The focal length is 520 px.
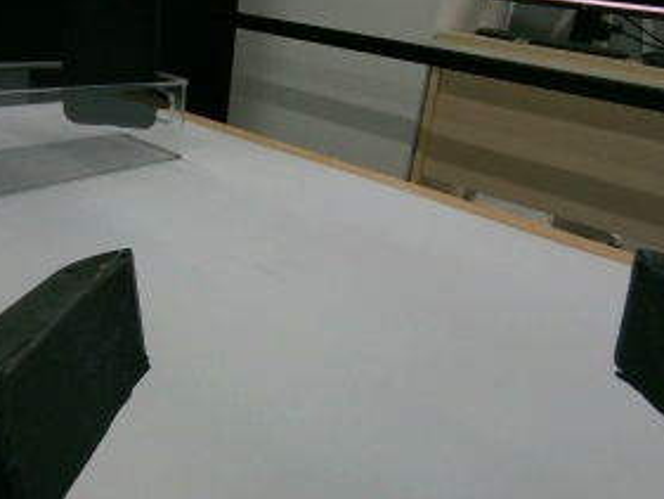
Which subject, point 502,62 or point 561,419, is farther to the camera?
point 502,62

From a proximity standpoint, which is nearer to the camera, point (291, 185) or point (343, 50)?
point (291, 185)

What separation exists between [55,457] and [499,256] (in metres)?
0.359

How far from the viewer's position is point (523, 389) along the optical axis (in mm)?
250

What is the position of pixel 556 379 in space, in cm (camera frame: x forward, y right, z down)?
(25.9, 11.3, 6.5)

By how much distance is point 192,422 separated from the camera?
204 mm

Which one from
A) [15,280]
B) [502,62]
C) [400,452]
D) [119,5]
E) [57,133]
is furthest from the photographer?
[502,62]

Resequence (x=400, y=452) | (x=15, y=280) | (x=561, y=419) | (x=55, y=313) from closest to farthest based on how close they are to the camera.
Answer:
(x=55, y=313) < (x=400, y=452) < (x=561, y=419) < (x=15, y=280)

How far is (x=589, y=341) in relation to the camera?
0.295 meters

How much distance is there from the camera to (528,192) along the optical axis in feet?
4.776

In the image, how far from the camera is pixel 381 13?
1470mm

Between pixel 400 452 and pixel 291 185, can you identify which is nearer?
pixel 400 452

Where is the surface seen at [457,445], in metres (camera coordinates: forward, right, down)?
(0.211, 0.051, 0.080)

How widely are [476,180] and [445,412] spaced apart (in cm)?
138.0

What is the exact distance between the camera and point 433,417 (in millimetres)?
224

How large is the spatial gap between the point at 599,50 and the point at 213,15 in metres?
1.106

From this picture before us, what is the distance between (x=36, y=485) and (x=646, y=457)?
0.237 metres

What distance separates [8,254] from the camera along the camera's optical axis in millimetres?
296

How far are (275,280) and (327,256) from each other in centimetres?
5.1

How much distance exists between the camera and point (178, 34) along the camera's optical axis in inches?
55.52

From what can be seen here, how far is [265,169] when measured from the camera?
0.506m

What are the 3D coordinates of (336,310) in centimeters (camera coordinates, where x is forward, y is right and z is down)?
(29.1, 0.3, 3.4)

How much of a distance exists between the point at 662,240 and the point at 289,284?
133.2 cm
